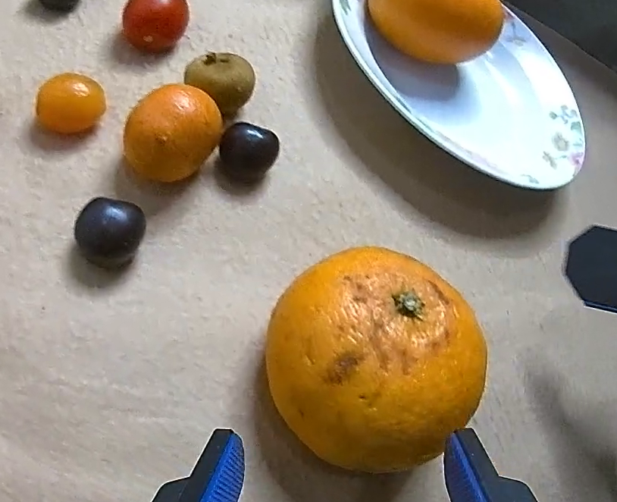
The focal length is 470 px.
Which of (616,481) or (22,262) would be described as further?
(616,481)

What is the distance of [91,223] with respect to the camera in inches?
5.48

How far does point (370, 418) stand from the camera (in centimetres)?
11.7

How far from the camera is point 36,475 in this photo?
4.61 inches

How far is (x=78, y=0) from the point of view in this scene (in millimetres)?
186

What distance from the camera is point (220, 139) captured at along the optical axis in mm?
173

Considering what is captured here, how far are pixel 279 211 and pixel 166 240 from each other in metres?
0.05

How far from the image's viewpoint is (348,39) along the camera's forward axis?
198mm

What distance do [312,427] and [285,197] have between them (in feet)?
0.32

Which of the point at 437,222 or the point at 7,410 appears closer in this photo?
the point at 7,410

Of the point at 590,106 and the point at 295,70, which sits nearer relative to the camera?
the point at 295,70

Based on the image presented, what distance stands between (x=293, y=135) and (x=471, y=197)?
0.10 meters

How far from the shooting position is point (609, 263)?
94 mm

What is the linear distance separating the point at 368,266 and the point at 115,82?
13.6cm

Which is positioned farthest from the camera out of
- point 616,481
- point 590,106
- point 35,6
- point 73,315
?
point 590,106

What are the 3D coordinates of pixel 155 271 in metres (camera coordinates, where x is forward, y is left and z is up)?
(0.159, 0.054, -0.006)

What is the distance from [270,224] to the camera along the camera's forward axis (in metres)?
0.18

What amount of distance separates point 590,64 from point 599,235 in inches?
14.67

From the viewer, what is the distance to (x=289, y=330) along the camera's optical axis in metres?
0.13

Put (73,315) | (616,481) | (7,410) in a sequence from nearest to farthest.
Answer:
(7,410) < (73,315) < (616,481)

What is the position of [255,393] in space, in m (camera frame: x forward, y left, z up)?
(0.155, 0.019, -0.049)

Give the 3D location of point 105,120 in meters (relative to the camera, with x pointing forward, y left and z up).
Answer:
(0.173, 0.082, 0.055)

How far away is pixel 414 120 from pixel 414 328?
0.345 feet
